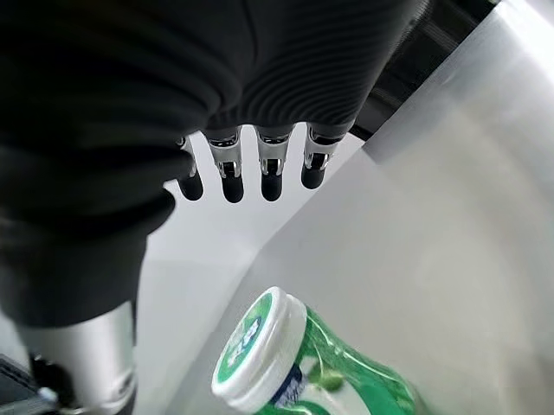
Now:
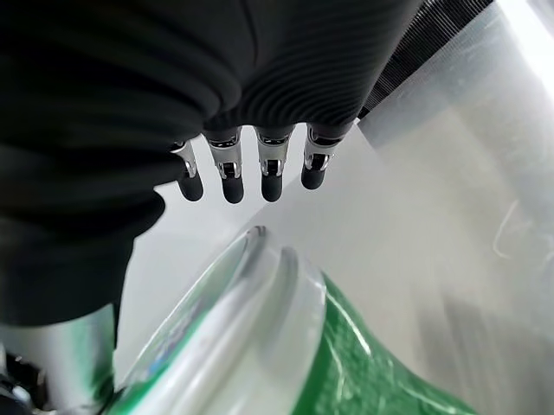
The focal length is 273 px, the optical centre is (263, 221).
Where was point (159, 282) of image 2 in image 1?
[197, 305]
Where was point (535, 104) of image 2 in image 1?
[473, 154]
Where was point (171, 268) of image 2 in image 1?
[206, 292]
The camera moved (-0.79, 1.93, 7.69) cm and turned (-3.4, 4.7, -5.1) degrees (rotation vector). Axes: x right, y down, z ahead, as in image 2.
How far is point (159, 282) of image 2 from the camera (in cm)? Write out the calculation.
In image 1: (197, 305)
Lens distortion: small
Corrected for the turn = (197, 305) rotated by (3.4, -4.7, 5.1) degrees = (167, 282)
Parallax in x = 167 - 159 = 8 px, too small to triangulate
Depth ~ 67.3 cm
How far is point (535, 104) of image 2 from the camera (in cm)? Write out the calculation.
In image 1: (473, 154)
Lens distortion: small
Corrected for the turn = (473, 154) rotated by (3.4, -4.7, 5.1) degrees = (447, 158)
Parallax in x = 447 - 535 = -88 px
Pixels from centre = 447 - 263 = 184 px
Depth = (focal length * move right - pixels from centre * move ahead) / parallax = (273 * (-0.79) - 184 * 7.69) / (-88) = (-215.67 - 1414.96) / (-88) = -1630.63 / (-88) = 18.5 cm
